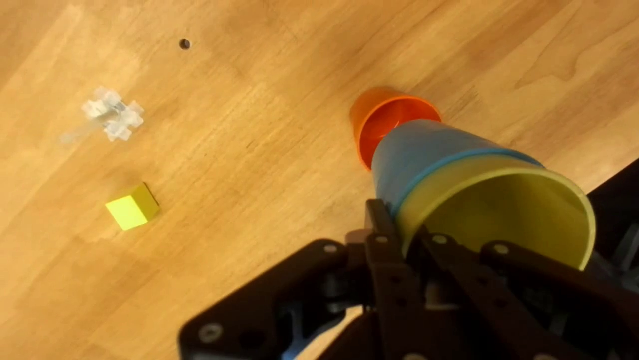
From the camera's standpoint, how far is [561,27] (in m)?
0.367

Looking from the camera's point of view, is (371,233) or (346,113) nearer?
(371,233)

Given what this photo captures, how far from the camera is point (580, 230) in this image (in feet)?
0.502

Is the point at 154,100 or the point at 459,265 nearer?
the point at 459,265

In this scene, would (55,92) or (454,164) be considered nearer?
(454,164)

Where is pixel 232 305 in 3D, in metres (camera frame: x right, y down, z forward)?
(-0.023, 0.032, 0.094)

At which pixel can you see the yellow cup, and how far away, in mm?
(519, 215), 185 mm

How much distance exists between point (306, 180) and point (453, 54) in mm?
200

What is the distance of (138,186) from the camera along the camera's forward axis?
15.10 inches

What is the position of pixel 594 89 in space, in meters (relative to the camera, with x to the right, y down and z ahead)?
(0.299, -0.101, 0.401)

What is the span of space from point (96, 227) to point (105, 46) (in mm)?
198

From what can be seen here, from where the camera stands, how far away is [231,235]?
0.432 meters

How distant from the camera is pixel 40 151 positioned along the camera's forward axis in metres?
0.365

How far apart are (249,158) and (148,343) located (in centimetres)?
30.4

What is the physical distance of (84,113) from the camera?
0.354 m

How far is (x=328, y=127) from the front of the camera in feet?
1.269

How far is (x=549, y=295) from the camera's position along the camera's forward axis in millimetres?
106

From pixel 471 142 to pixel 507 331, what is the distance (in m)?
0.104
